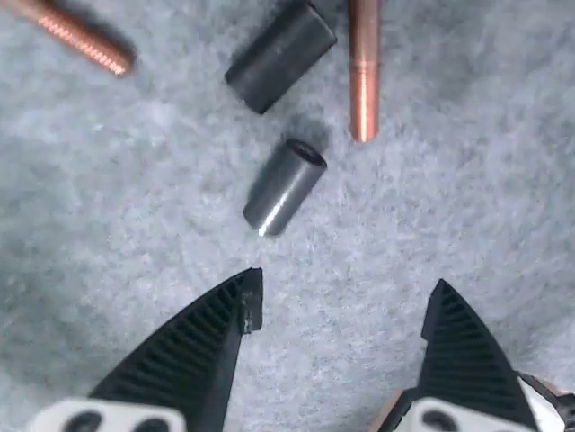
[request] I'd like the distance from the camera to the spot at pixel 212,265.
A. 72.3 cm B. 18.0 cm C. 36.1 cm
[reply] B.
[request] what depth is the bolt @ 364,67 at
A. 20.5 cm B. 31.6 cm C. 13.2 cm
[reply] C.
[request] Which is more close to camera, the sleeve @ 286,186 or the spot at pixel 182,250?
A. the spot at pixel 182,250 B. the sleeve @ 286,186
[reply] B.
[request] How far from the camera would you say the spot at pixel 138,91 is?
A. 13.9 cm B. 9.9 cm C. 5.0 cm D. 7.0 cm
[reply] A.
